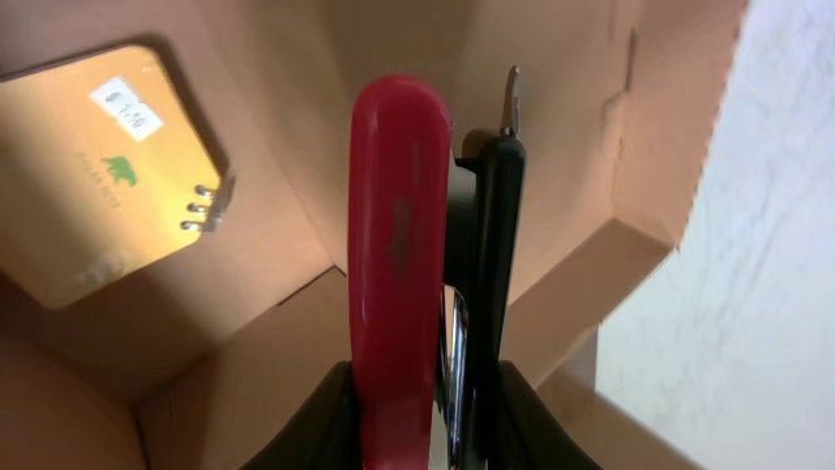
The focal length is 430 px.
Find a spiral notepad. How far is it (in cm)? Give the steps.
Position in the image: (111, 201)
Edge pixels: (36, 72), (133, 270)
Size in the image = √((133 − 36)² + (270 − 72)²) = 220 px
Physical size ≈ 8.1 cm
Distance from the camera = focal length × physical size ÷ size in the image = 430 × 8.1 ÷ 220 = 15.8 cm
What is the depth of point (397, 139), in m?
0.06
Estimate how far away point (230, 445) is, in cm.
20.0
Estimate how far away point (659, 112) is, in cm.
19.0
